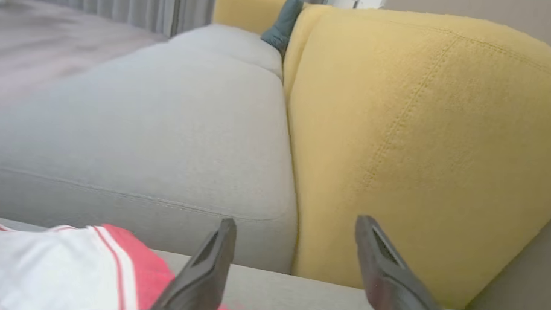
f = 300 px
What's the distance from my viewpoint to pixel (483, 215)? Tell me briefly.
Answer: From the lens, pixel (483, 215) is about 0.367 m away.
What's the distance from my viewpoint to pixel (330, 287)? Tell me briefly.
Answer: From the lens, pixel (330, 287) is about 0.336 m away.
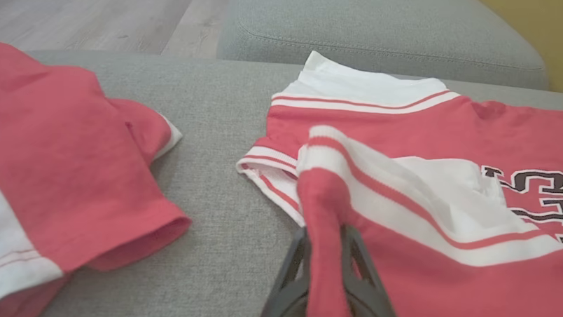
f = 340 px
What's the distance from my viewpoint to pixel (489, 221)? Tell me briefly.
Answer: From the lens, pixel (489, 221) is about 0.158 m away.
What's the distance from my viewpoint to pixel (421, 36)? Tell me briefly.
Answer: From the lens, pixel (421, 36) is about 0.532 m away.
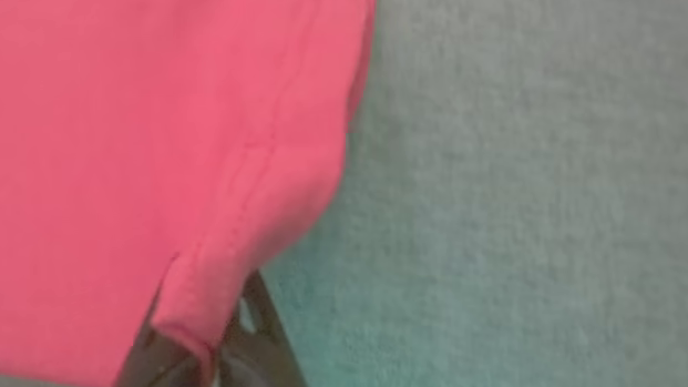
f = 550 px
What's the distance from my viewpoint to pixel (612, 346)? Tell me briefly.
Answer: From the lens, pixel (612, 346) is about 0.153 m away.
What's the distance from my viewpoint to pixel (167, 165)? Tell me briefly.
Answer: From the lens, pixel (167, 165) is about 0.137 m away.
